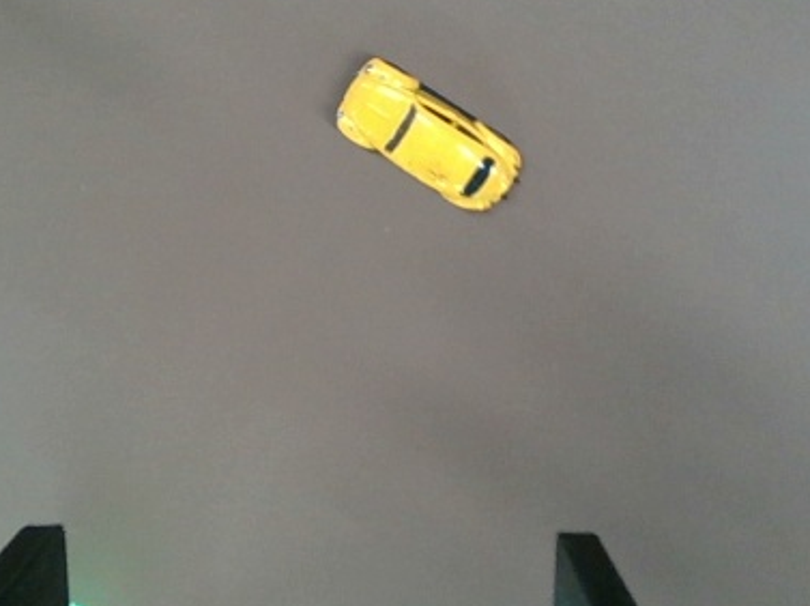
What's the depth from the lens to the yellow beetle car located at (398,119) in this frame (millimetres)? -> 452 millimetres.
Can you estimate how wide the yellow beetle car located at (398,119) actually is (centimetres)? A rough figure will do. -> 5 centimetres.
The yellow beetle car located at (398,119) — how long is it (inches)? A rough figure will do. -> 4 inches.
